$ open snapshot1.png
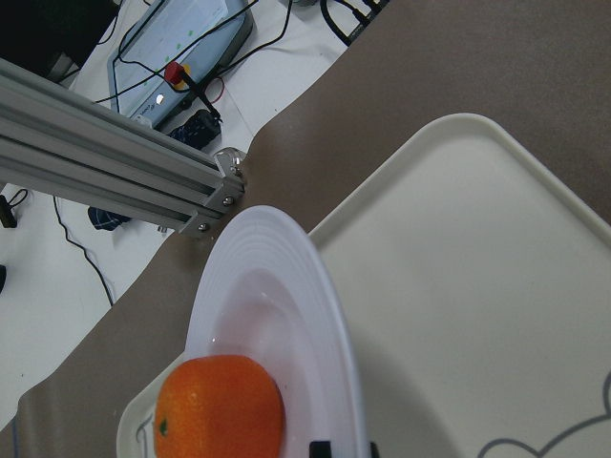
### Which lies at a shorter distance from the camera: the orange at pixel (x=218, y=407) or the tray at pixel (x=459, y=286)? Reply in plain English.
The closer one is the orange.

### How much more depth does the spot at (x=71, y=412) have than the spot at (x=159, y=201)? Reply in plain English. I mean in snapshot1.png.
Estimated 4.5 in.

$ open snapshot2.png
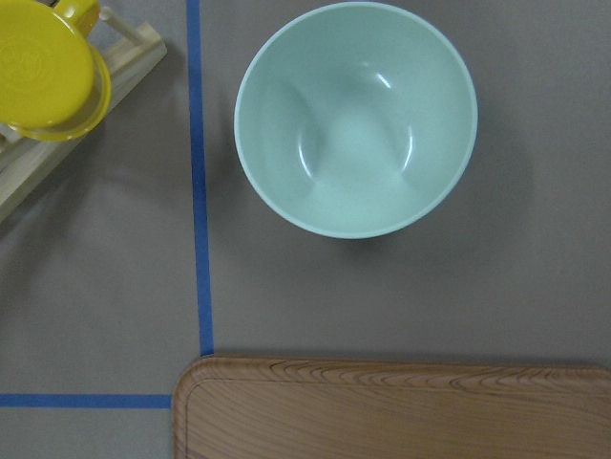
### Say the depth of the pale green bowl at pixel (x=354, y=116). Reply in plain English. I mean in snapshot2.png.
11.9 in or so.

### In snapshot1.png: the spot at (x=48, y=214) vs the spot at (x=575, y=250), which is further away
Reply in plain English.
The spot at (x=48, y=214) lies farther out.

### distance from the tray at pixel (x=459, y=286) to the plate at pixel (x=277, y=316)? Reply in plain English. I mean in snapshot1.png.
The distance is about 3.9 in.

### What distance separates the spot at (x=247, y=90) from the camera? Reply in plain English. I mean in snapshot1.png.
It's 22.4 in away.

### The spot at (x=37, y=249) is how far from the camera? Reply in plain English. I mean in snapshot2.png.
The camera is 13.3 in from the spot at (x=37, y=249).

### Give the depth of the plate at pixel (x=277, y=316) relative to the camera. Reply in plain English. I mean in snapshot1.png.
8.5 in or so.

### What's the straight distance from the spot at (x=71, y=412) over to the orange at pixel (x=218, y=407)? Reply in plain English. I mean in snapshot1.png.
approx 13.2 in

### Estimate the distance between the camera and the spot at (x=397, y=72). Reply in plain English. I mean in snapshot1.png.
Somewhere near 11.8 in.

